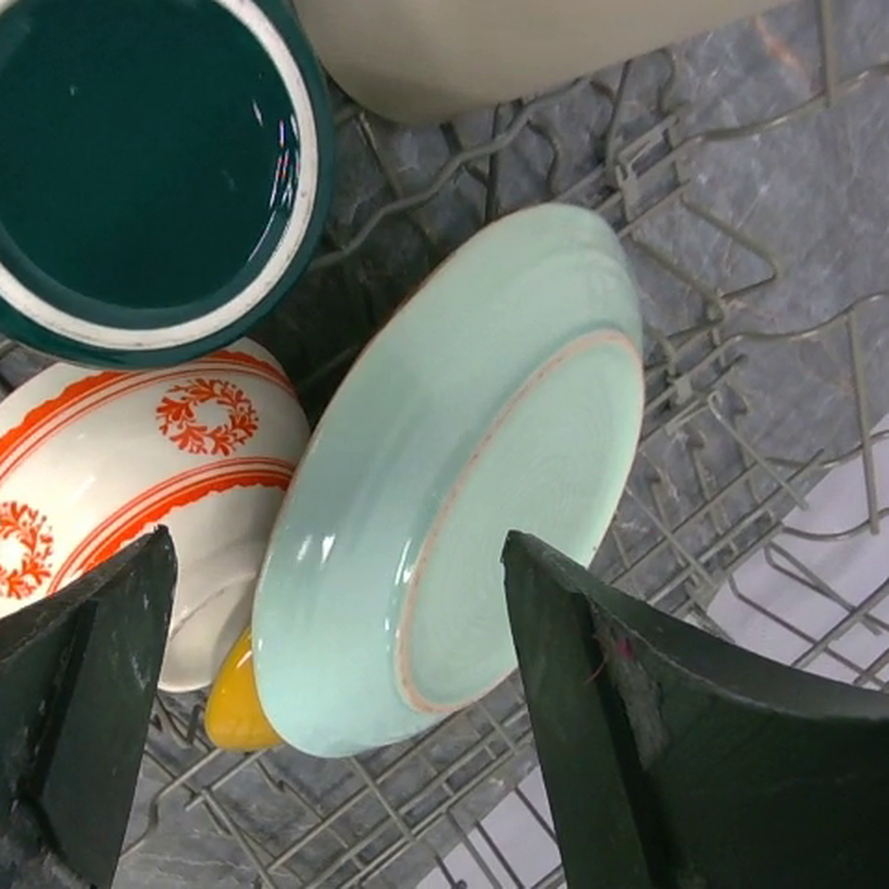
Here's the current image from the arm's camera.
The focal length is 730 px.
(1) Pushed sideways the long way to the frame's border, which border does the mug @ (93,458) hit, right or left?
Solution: right
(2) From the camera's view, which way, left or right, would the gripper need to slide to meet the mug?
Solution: left
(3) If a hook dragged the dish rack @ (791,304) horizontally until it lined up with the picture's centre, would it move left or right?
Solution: left
